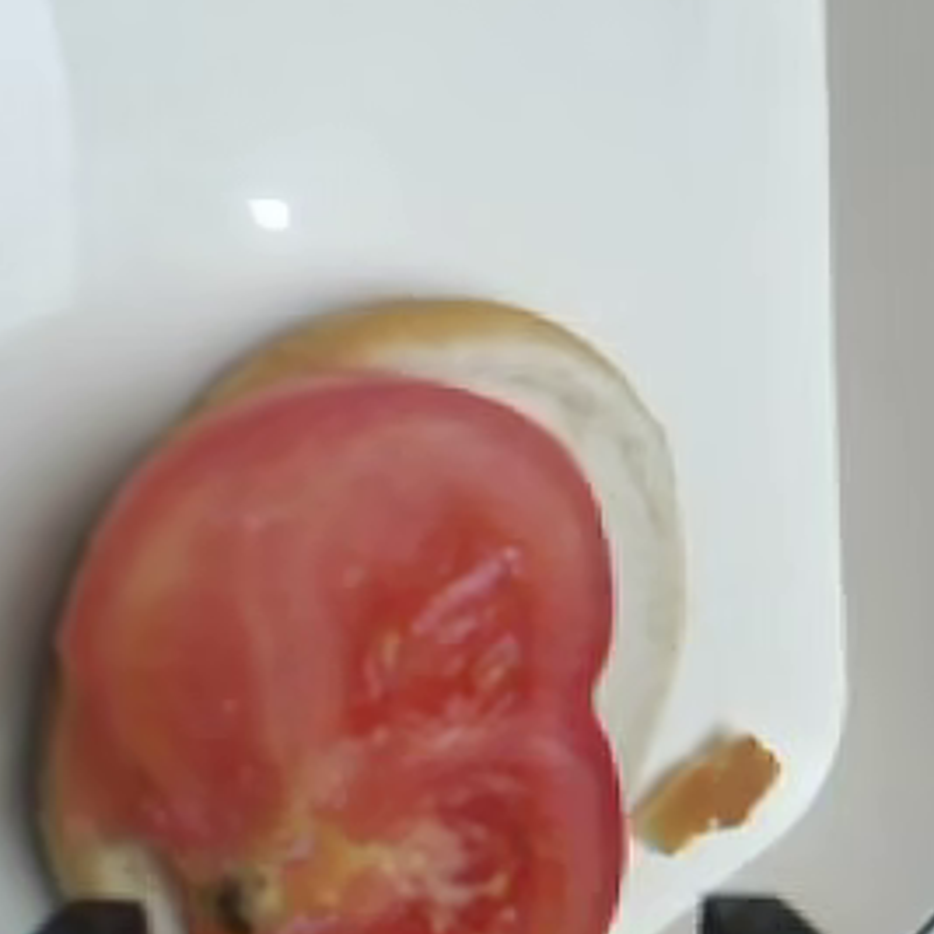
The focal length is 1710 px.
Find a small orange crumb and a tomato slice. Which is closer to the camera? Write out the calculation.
Small orange crumb: at (708, 788), depth ≈ 24.7 cm
Tomato slice: at (344, 764), depth ≈ 16.2 cm
Comparison: 16.2 < 24.7
Answer: tomato slice
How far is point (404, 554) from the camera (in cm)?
15.6
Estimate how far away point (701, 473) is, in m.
0.230
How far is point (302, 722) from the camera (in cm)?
15.8
